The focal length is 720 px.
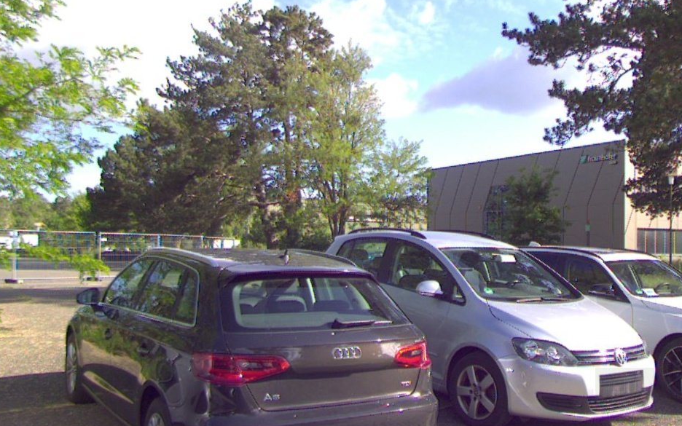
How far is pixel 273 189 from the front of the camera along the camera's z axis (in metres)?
52.1

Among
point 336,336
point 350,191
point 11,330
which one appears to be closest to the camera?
point 336,336

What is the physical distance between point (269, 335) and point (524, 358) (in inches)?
98.2

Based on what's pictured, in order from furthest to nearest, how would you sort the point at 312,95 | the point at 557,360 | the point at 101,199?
the point at 101,199
the point at 312,95
the point at 557,360

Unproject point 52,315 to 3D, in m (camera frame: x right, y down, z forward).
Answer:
(-4.58, 1.58, 11.61)

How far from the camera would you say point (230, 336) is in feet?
12.6

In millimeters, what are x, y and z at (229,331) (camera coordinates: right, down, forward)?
(-592, 611, 3849)

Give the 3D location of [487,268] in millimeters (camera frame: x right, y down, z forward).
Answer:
(1645, 600, 7966)

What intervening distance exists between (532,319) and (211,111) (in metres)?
50.6

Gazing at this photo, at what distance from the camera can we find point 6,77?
10.2m

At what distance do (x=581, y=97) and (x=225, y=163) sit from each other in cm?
3453

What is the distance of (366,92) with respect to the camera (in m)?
44.6

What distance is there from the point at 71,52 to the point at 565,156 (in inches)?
2303

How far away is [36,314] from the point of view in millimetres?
11799

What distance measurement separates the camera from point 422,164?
4631 cm

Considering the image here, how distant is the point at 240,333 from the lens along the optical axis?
3.77m

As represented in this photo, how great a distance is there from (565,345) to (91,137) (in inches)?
450

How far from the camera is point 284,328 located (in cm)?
399

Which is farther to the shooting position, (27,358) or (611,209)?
(611,209)

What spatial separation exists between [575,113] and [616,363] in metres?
15.2

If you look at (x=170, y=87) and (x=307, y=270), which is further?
(x=170, y=87)

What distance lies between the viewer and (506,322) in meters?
5.82

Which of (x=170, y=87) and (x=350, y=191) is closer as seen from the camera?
(x=350, y=191)
